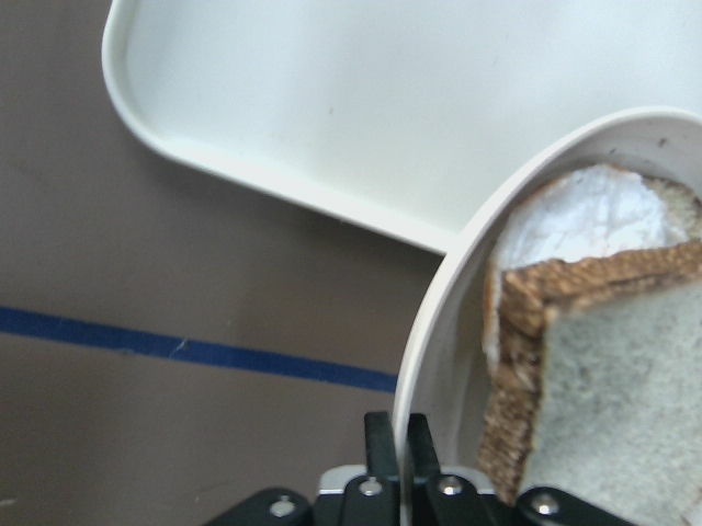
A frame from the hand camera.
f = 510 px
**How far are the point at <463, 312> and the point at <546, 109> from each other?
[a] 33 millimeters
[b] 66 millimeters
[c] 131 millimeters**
[c] 131 millimeters

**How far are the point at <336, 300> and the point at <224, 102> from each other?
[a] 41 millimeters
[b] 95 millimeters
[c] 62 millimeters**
[b] 95 millimeters

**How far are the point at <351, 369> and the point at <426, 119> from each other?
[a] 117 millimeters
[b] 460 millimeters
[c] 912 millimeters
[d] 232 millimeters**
[a] 117 millimeters

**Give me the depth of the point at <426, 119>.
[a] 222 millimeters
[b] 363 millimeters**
[a] 222 millimeters

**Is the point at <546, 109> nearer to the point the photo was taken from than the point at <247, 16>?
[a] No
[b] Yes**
[a] No

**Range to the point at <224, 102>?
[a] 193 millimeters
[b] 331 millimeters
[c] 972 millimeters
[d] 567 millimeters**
[a] 193 millimeters

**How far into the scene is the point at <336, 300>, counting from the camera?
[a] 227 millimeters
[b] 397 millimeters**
[a] 227 millimeters

